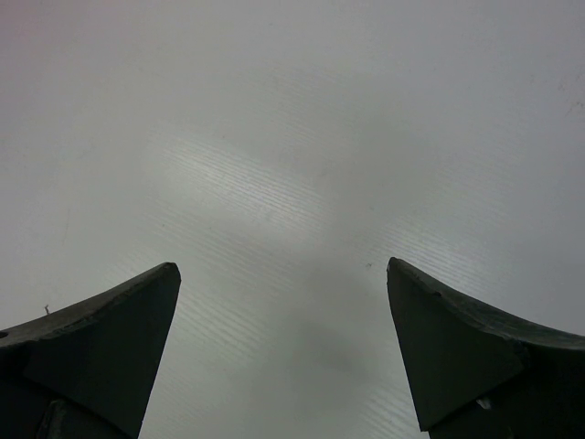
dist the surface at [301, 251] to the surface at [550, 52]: 24.8 centimetres.
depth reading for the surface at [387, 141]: 29.1 centimetres.
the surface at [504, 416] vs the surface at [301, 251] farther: The surface at [301, 251].
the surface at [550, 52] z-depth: 27.6 centimetres.
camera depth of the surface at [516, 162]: 27.0 centimetres.
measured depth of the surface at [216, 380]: 29.1 centimetres.
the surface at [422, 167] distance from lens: 28.3 centimetres.
